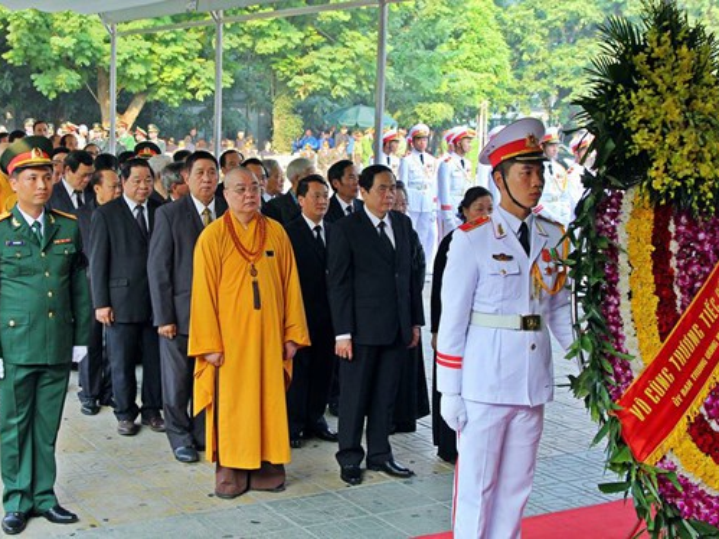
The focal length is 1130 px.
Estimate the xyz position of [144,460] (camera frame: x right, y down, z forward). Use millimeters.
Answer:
(-1240, 1102, 6486)

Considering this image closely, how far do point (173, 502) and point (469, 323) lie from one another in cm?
208

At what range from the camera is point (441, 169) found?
14861 millimetres

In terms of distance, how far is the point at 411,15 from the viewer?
13026 mm

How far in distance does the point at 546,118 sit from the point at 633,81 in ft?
28.8

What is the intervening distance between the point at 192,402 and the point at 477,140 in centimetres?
857

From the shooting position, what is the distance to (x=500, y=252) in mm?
4454

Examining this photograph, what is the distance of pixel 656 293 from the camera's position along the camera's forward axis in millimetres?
4090

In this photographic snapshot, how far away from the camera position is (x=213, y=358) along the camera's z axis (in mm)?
5736

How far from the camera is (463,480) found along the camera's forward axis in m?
4.50

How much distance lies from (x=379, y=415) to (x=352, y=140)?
29.5 feet

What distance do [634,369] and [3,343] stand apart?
2830 millimetres

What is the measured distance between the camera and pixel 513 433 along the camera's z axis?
14.8 feet

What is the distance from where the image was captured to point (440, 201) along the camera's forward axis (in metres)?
15.0

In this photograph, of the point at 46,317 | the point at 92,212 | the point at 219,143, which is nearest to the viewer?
the point at 46,317

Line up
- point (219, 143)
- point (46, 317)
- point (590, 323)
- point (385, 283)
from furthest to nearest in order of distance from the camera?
point (219, 143)
point (385, 283)
point (46, 317)
point (590, 323)

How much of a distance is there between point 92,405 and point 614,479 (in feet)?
11.4

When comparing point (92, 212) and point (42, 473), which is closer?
point (42, 473)

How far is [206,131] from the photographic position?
56.2 feet

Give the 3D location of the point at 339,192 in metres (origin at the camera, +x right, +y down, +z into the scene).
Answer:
(-0.13, -0.50, 7.33)

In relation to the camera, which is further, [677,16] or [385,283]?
[385,283]

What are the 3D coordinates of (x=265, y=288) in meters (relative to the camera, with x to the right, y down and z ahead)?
(-0.48, 0.10, 5.83)

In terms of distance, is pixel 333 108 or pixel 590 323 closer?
pixel 590 323
